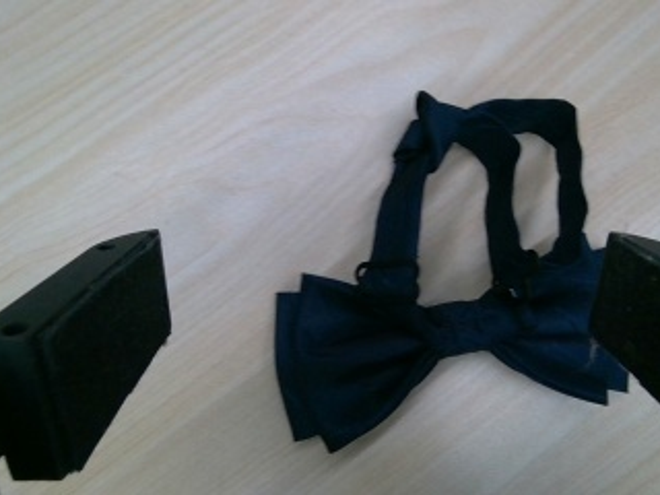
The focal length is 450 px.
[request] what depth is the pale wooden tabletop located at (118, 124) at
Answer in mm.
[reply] 173
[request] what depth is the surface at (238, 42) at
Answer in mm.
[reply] 175
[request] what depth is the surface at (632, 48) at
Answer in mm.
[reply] 165
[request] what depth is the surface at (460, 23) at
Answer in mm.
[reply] 170
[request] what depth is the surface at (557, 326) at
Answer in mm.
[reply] 147
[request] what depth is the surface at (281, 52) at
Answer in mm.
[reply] 174
